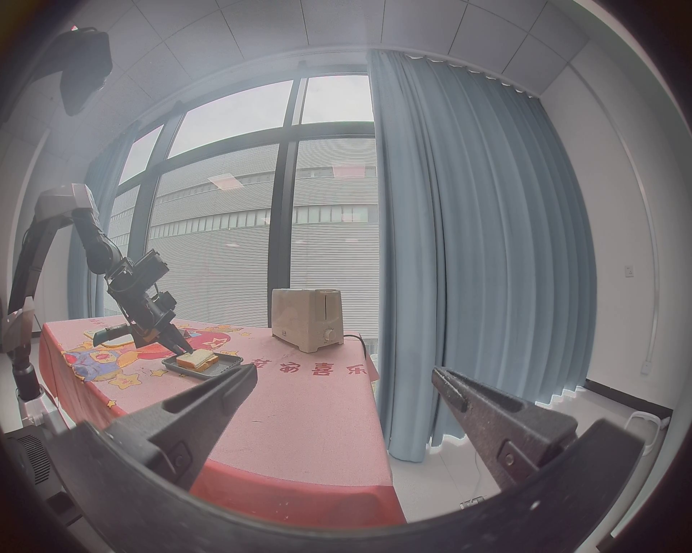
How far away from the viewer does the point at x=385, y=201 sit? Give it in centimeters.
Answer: 83.6 centimetres
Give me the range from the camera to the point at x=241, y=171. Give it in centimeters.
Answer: 117.4 centimetres
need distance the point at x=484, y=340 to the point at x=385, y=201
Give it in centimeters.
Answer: 84.7 centimetres
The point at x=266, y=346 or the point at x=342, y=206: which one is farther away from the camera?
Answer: the point at x=342, y=206
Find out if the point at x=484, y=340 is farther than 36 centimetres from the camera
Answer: yes
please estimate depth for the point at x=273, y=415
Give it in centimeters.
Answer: 20.6 centimetres
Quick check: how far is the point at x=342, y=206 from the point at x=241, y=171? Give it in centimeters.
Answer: 84.5 centimetres
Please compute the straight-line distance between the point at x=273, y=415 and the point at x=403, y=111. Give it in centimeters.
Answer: 129.7 centimetres
